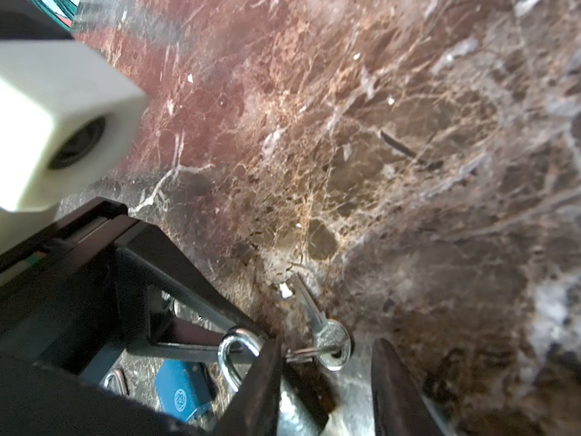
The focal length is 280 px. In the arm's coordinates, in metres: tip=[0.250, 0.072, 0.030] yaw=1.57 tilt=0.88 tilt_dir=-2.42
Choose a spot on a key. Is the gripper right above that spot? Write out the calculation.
Key: pixel (330, 335)
Where the gripper would land: (350, 338)
Gap right in the picture ≈ -0.010 m
Gap up in the picture ≈ -0.001 m
Picture right, in the arm's axes = (cos(yaw), sin(yaw)) = (cos(1.57), sin(1.57)) = (0.001, 1.000)
Picture up, in the arm's axes = (-sin(yaw), cos(yaw)) = (-1.000, 0.001)
Move = gap right × picture right + gap up × picture up = -0.010 × (0.001, 1.000) + (-0.001) × (-1.000, 0.001) = (0.001, -0.010) m
Goal = tip + move = (0.250, 0.072) + (0.001, -0.010) = (0.251, 0.062) m
Distance to move = √(0.001² + (-0.010)²) = 0.010 m
Lined up (within 0.02 m)? 0.010 < 0.02, so yes
